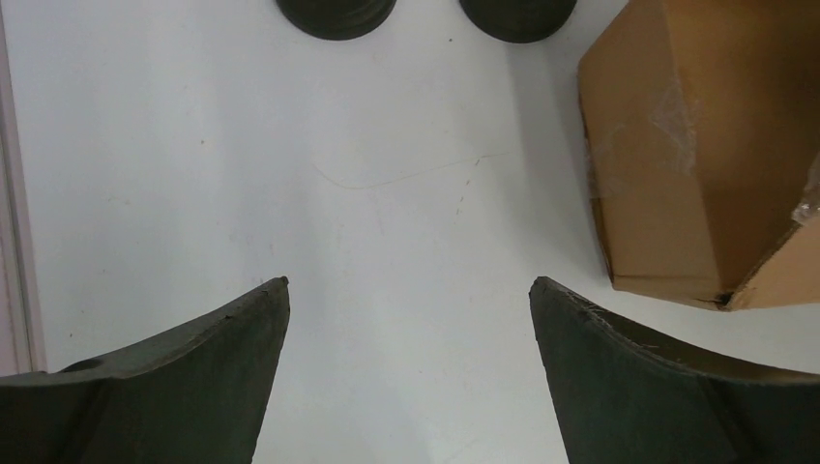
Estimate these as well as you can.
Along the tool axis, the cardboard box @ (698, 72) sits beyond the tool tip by 14 centimeters.
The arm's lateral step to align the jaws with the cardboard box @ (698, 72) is 17 centimeters to the right.
